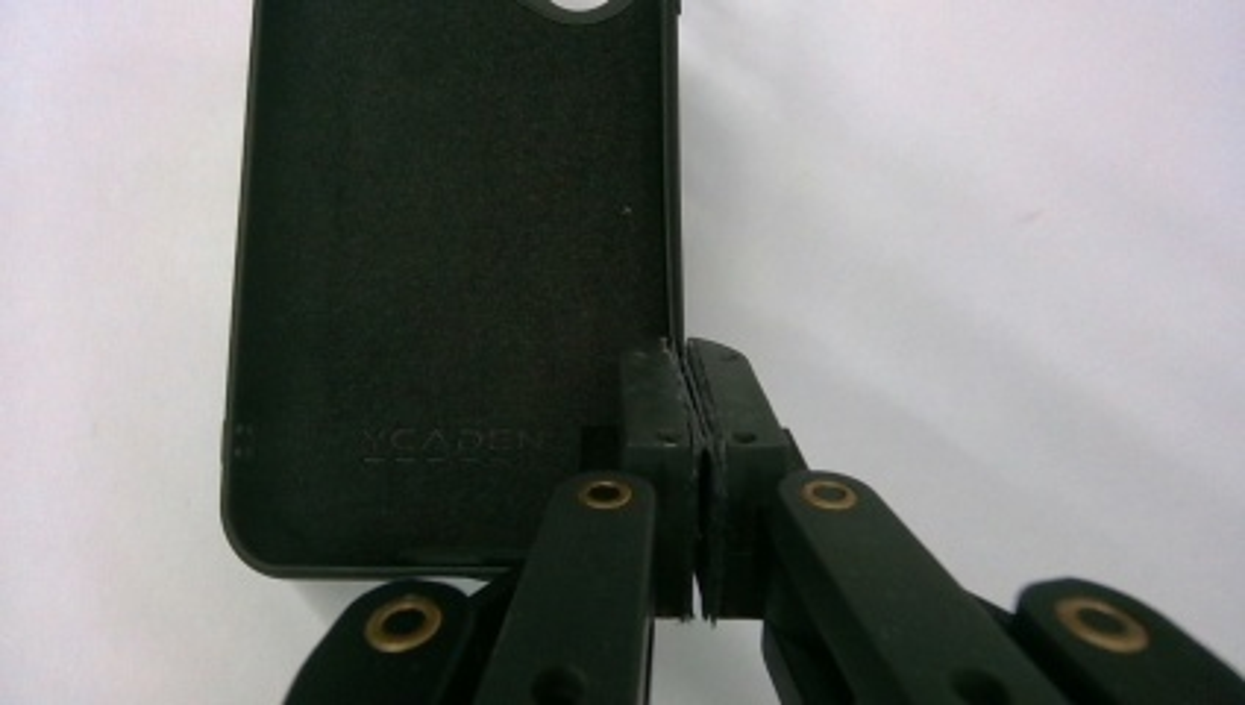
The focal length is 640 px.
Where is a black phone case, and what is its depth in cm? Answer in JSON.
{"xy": [459, 227], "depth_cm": 9.4}
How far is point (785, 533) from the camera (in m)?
0.067
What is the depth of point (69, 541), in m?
0.134
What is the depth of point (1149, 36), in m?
0.172
